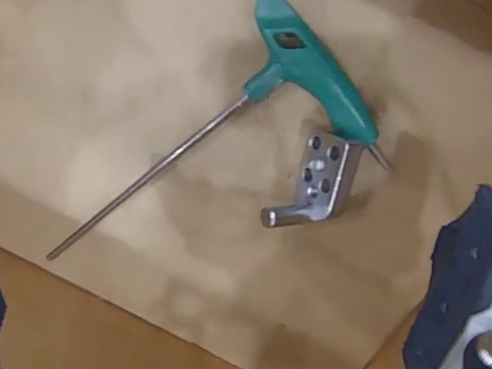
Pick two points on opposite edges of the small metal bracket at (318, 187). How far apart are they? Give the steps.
Real size ≈ 4.6 cm
Edge pixels: (294, 226), (350, 140)
Size in the image = √((350 − 294)² + (226 − 140)²) = 103 px
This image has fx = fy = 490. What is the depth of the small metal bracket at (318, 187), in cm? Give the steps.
Distance = focal length × real size ÷ size in the image = 490 × 4.6 ÷ 103 = 21.9 cm
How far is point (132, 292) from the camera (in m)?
0.273
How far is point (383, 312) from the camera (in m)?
0.248
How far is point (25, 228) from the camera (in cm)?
27.1
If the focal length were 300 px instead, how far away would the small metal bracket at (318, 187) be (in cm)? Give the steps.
Distance = focal length × real size ÷ size in the image = 300 × 4.6 ÷ 103 = 13.4 cm
